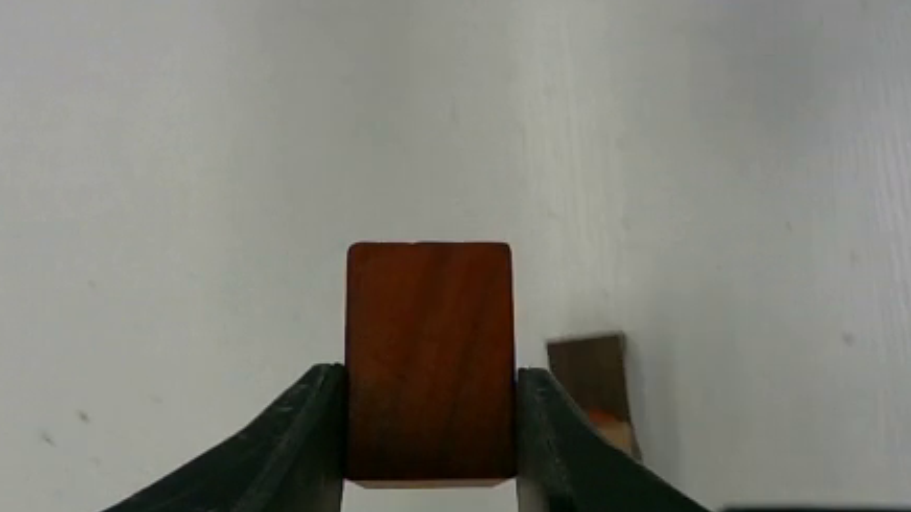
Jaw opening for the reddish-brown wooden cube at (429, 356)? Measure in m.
Roughly 0.030 m.

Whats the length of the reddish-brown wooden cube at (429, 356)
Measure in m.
Best guess, 0.044 m.

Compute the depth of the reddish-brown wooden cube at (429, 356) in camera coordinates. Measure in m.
0.148 m from the camera.

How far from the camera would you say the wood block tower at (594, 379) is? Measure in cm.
35.0 cm or so.

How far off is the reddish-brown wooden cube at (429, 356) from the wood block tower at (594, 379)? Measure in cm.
That's roughly 21.3 cm.

